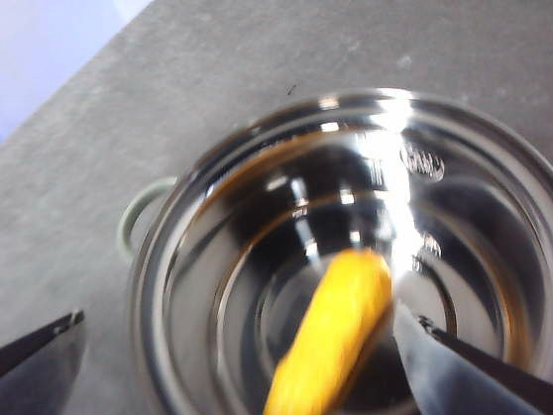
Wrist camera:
The move that takes the tool tip to the corn near (332, 347), in its own frame, is 5.1 cm right, 8.2 cm down and 10.5 cm forward.
For the fingers to line up with the steamer near (219, 228), the hand should shift 1.7 cm left.
The fingertips would come level with the steamer near (219, 228) after a forward move of 17.1 cm.
